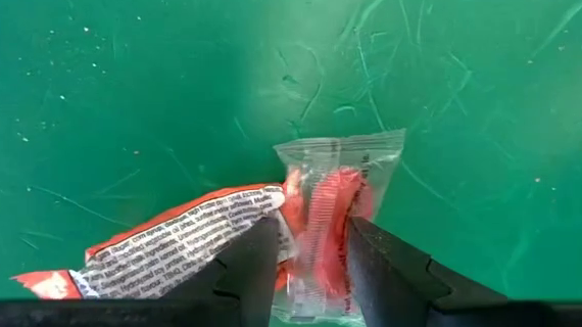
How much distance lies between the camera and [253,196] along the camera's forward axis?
0.327 ft

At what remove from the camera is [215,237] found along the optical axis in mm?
95

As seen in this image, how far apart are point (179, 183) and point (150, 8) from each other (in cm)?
4.9

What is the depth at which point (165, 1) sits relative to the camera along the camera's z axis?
8.7 cm

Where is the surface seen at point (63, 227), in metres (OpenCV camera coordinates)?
(-0.068, 0.019, 0.095)

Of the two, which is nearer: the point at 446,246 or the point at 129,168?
the point at 129,168

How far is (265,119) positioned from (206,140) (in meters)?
0.019

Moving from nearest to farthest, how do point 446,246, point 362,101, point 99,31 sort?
1. point 99,31
2. point 362,101
3. point 446,246

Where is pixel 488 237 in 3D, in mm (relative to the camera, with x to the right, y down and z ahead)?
(78, 29, 131)

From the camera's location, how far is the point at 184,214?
3.74 inches

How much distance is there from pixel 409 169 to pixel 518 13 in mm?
61

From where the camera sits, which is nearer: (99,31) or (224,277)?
(224,277)

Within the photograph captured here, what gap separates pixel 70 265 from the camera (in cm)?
9.8

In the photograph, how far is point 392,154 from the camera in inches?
4.24

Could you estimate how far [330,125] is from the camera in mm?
106

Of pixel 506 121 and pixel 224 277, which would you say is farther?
pixel 506 121

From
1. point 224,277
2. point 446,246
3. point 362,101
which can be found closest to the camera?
point 224,277

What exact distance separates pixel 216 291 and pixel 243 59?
0.064 metres

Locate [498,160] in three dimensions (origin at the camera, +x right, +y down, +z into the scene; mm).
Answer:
(76, -1, 123)

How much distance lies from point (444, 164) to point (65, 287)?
0.399ft

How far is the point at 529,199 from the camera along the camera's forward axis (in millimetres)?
131

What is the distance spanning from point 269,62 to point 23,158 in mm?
74

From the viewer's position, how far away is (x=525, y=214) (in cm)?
13.2
